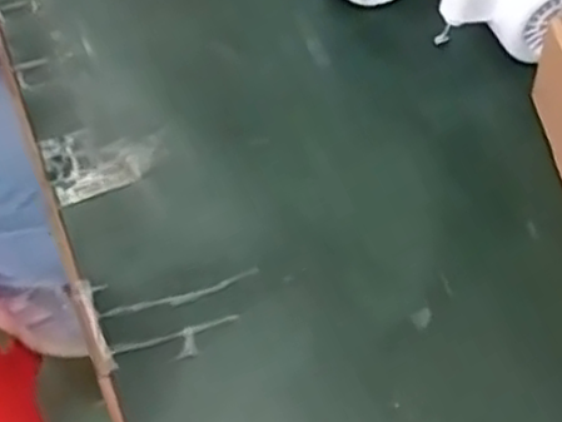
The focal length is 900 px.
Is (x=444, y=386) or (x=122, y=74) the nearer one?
(x=444, y=386)

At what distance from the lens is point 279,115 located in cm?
46.3

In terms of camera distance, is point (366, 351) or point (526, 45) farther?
point (526, 45)

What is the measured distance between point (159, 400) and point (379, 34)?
0.860 feet

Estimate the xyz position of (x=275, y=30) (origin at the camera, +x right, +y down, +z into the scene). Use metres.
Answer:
(-0.002, -0.102, 0.514)

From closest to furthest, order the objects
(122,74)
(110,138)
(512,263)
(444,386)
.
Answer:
(444,386), (512,263), (110,138), (122,74)

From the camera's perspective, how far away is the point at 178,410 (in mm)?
355

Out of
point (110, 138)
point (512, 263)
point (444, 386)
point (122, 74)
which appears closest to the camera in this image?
point (444, 386)

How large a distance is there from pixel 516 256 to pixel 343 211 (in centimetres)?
8.4

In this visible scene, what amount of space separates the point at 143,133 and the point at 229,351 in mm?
138

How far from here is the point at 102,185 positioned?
0.43 m

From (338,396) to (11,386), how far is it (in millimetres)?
836

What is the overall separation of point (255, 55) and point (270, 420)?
22.0 cm

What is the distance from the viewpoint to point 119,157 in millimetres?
449

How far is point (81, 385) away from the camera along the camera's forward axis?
113.8cm

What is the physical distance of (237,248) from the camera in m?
0.41

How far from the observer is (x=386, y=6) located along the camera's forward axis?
0.53 m

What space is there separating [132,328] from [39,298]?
71.2 cm

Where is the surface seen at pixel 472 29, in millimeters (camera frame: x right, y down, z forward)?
(109, -103, 504)

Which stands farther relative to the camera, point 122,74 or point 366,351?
point 122,74

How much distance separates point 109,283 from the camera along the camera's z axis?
394 mm

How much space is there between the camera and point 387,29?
524 millimetres

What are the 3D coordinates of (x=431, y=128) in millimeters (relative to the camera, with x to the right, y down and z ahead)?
(81, -44, 479)
